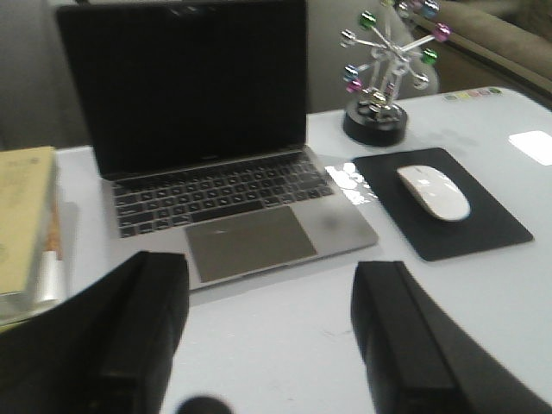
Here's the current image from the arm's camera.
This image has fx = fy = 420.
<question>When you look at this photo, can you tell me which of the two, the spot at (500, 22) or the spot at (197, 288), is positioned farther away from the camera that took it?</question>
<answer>the spot at (500, 22)</answer>
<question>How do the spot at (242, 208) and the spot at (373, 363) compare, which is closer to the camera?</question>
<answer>the spot at (373, 363)</answer>
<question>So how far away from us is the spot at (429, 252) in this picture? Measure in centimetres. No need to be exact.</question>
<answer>51 cm</answer>
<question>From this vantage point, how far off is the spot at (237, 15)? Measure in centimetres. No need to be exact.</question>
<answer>52 cm</answer>
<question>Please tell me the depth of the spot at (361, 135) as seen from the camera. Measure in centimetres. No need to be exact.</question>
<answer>68 cm</answer>
